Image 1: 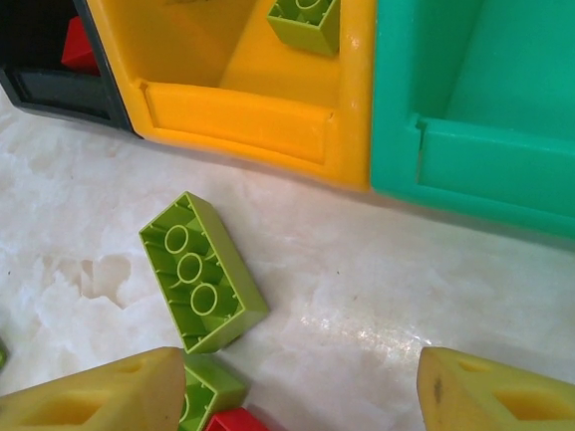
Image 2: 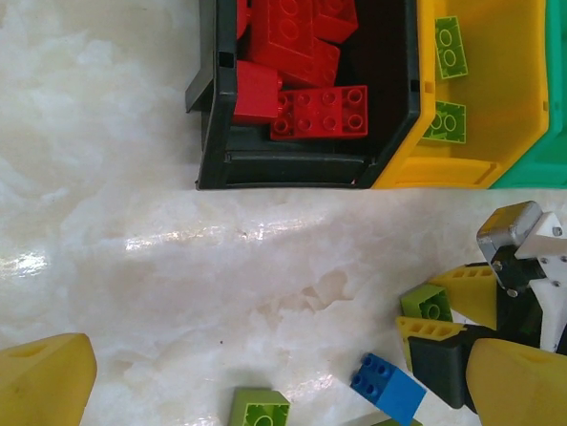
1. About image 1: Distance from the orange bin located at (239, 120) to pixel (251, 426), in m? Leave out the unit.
0.117
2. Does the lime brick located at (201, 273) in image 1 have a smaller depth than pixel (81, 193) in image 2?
Yes
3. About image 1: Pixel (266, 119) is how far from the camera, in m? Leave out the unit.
0.146
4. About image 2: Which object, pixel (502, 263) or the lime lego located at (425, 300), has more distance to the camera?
lime lego located at (425, 300)
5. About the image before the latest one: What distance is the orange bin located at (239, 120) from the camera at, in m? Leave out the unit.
0.154
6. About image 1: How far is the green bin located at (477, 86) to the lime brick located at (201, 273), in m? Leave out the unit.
0.136
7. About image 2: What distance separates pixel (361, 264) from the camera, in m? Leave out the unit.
0.298
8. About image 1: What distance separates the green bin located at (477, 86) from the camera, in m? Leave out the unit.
0.154
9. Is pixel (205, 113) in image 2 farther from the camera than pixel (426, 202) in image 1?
Yes
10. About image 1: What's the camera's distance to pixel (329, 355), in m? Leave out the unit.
0.154
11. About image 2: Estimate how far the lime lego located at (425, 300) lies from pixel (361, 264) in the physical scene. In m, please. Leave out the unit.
0.060
